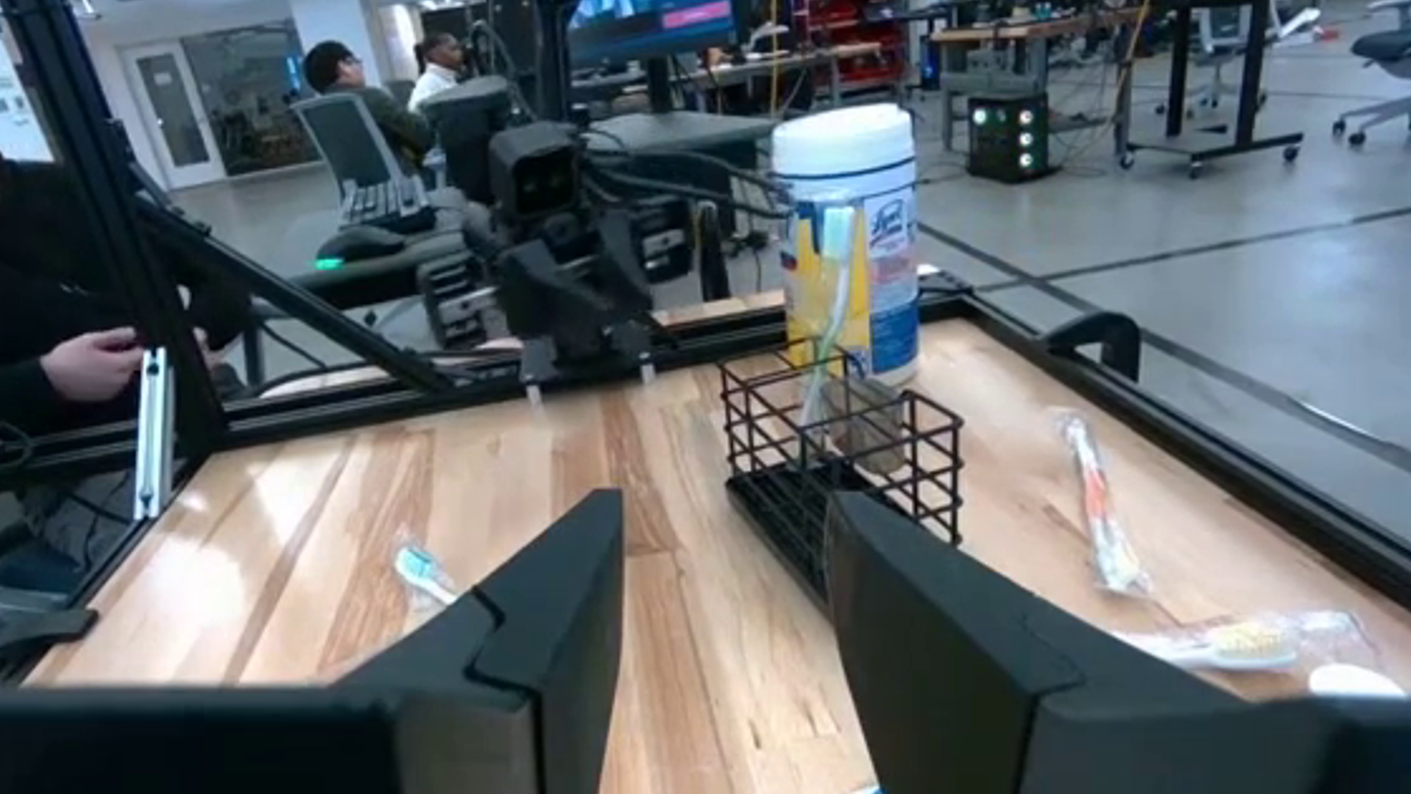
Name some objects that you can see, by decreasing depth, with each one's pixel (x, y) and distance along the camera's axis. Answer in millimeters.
1. standing desk: [1031, 39]; 4205 mm
2. packaged toothbrush: [827, 293]; 634 mm
3. packaged toothbrush: [432, 588]; 499 mm
4. black wire basket: [903, 449]; 453 mm
5. packaged toothbrush: [1117, 565]; 421 mm
6. packaged toothbrush: [1311, 638]; 352 mm

